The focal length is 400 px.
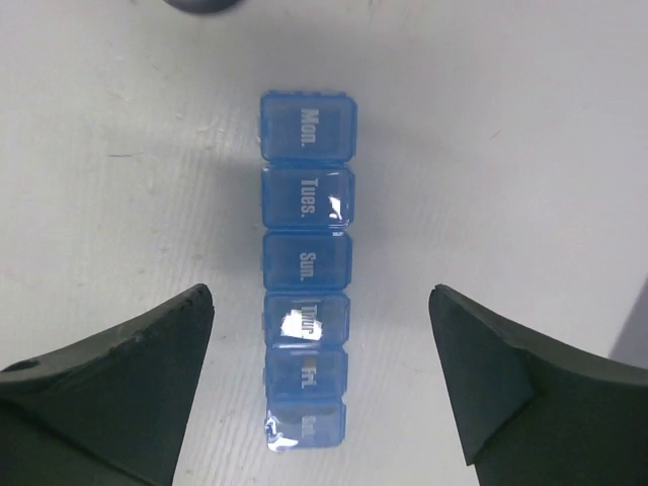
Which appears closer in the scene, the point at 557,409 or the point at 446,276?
the point at 557,409

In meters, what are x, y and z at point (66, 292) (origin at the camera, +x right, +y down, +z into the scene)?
(-0.127, 0.023, 0.192)

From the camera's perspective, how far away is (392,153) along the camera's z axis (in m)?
0.191

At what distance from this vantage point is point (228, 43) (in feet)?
0.566

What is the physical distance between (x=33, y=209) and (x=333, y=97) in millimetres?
147

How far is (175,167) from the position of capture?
183mm

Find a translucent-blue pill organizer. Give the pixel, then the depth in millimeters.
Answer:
[307,268], 179 millimeters

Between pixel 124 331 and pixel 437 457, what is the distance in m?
0.213

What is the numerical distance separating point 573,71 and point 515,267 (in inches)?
3.98

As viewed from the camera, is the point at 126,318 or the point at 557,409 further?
the point at 126,318

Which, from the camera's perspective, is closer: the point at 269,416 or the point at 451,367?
the point at 451,367

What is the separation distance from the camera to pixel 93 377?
0.072 meters

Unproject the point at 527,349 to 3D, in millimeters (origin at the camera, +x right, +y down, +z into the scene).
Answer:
(44, 22, 85)

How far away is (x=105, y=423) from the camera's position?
7.6 centimetres

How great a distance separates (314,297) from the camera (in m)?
0.183

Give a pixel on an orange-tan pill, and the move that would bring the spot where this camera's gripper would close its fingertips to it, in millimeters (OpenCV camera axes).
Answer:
(310,359), offset (-6, 37, 39)

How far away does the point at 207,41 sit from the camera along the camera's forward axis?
17.2 cm

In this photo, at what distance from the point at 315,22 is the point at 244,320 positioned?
146 millimetres

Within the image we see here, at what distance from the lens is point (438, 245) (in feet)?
0.672
